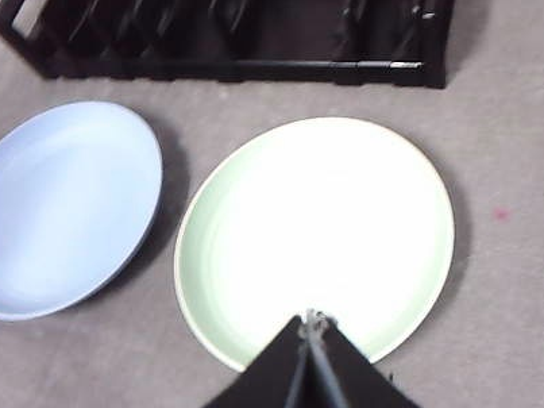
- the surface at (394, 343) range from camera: 38cm.
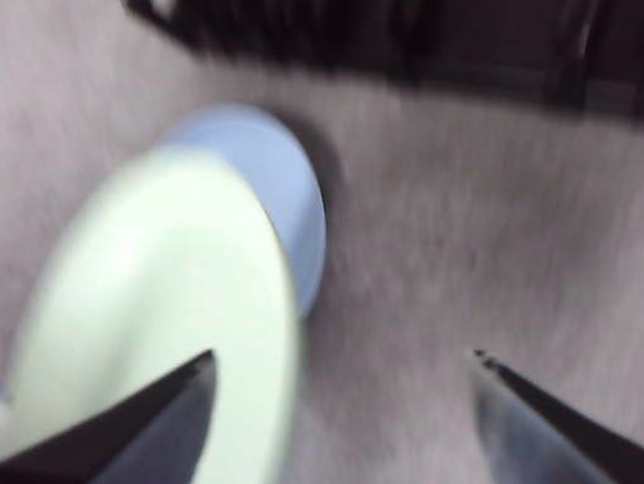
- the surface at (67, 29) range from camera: 60cm.
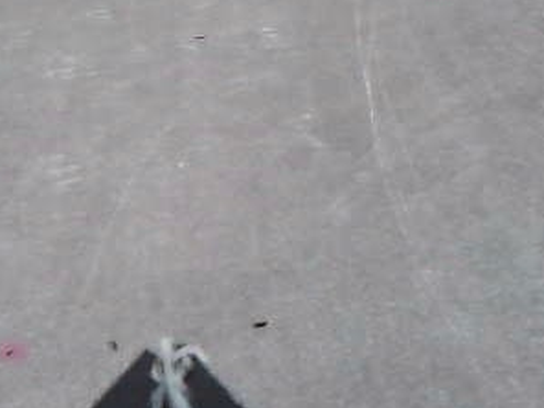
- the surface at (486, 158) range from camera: 37cm.
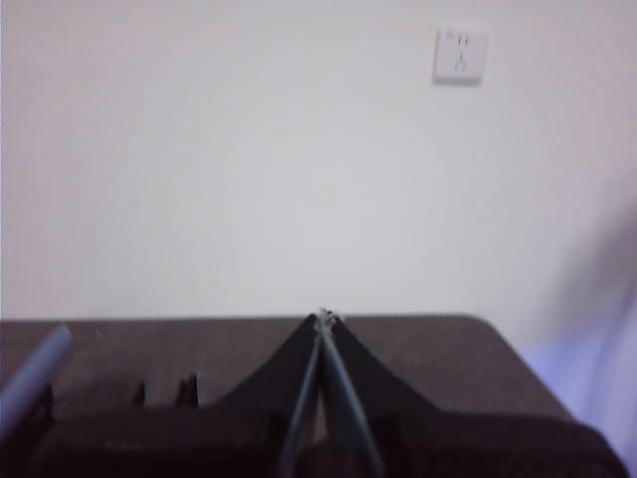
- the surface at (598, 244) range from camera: 92cm.
